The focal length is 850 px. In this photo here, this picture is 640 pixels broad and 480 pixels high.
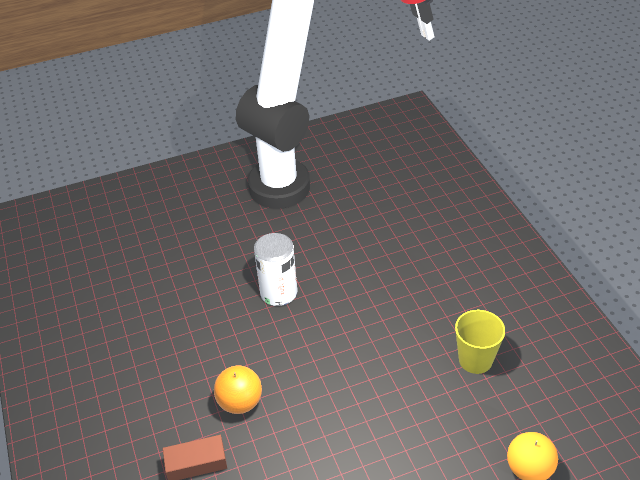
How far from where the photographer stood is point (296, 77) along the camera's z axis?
151.6 cm

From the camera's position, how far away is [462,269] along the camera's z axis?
5.010 ft

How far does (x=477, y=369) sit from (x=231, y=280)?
467 mm

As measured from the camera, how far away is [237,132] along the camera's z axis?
3.01 metres

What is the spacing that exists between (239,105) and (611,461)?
87.0cm

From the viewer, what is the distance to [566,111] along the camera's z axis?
3.02 metres

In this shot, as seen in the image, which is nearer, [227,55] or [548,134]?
[548,134]

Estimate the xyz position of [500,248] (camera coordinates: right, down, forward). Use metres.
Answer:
(0.332, 0.016, 1.560)

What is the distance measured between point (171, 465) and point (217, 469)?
69 mm

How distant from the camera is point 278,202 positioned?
164.4 cm

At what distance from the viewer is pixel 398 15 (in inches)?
138.50

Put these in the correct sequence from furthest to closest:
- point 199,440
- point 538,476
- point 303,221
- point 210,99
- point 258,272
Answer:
1. point 210,99
2. point 303,221
3. point 258,272
4. point 199,440
5. point 538,476

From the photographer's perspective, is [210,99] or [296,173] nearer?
[296,173]

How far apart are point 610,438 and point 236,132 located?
200.5 centimetres

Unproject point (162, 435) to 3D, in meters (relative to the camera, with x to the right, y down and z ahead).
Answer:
(-0.243, 0.302, 1.311)

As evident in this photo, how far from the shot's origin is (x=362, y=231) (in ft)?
5.27

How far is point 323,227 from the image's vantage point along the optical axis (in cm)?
161.8
